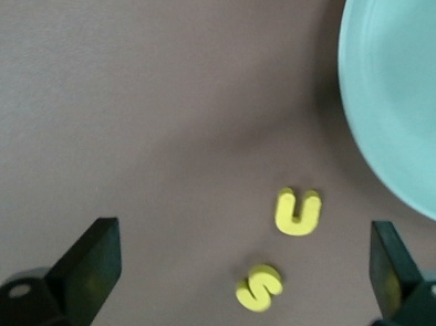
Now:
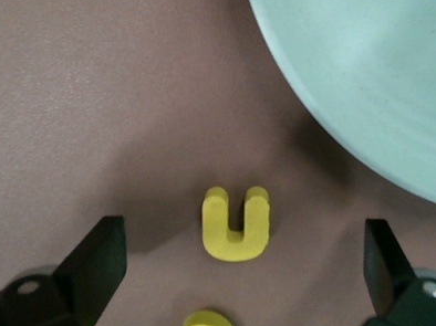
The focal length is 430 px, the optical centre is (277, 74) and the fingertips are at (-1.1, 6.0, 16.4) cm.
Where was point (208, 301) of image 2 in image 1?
[269, 259]
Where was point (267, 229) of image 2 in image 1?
[317, 217]
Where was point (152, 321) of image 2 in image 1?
[229, 267]
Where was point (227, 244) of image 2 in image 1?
[290, 223]
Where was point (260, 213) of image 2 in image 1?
[314, 207]
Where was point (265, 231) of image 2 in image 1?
[315, 219]
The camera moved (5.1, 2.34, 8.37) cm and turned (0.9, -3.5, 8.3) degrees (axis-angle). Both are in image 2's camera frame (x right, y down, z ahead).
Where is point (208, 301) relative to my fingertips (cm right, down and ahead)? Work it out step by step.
Match in image 1: (269, 259)
Lens distortion: small
Without the rotation = (269, 259) rotated by (-0.9, 3.5, -8.3) degrees = (323, 265)
Parallax in x = 323 - 208 = 115 px
Pixels from centre = 323 - 277 = 46 px
Depth = (focal length * move right - pixels from centre * move ahead) / parallax = (430 * 5.1 - 46 * 8.37) / 115 = (2193 - 385.02) / 115 = 1807.98 / 115 = 15.7 cm
Right of the camera = (x - centre x) * depth / focal length = (208 - 277) * 15.7 / 430 = -2.5 cm
Down from the camera = (y - centre y) * depth / focal length = (301 - 74) * 15.7 / 430 = 8.3 cm
From the fingertips = (right, down, depth) - fingertips = (-2.5, 8.3, 15.7) - (-1.1, 6.0, 16.4) = (-1.4, 2.3, -0.7) cm
Is that point where the fingertips would close? no
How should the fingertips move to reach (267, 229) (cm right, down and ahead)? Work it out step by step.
Match in image 1: (317, 217)
Lens distortion: small
Without the rotation = (317, 217) rotated by (-0.9, 3.5, -8.3) degrees = (365, 217)
Parallax in x = 365 - 267 = 98 px
Pixels from centre = 365 - 277 = 88 px
Depth = (focal length * move right - pixels from centre * move ahead) / parallax = (430 * 5.1 - 88 * 8.37) / 98 = (2193 - 736.56) / 98 = 1456.44 / 98 = 14.9 cm
Right of the camera = (x - centre x) * depth / focal length = (267 - 277) * 14.9 / 430 = -0.3 cm
Down from the camera = (y - centre y) * depth / focal length = (229 - 74) * 14.9 / 430 = 5.4 cm
From the fingertips = (right, down, depth) - fingertips = (-0.3, 5.4, 14.9) - (-1.1, 6.0, 16.4) = (0.8, -0.6, -1.5) cm
Is that point where the fingertips would close? yes
